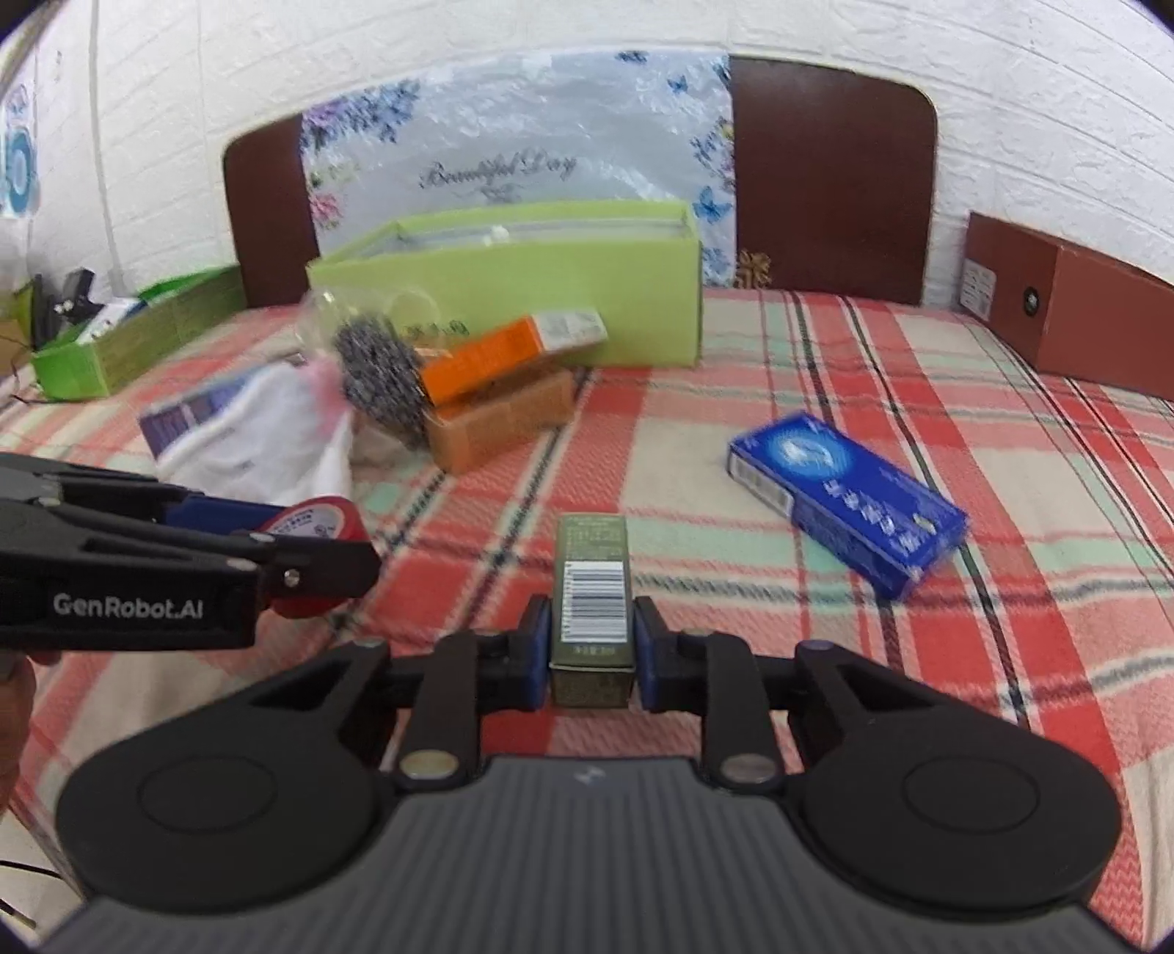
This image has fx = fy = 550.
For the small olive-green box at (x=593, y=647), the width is 2 cm.
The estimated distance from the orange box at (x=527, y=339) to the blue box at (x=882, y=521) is 17 cm.
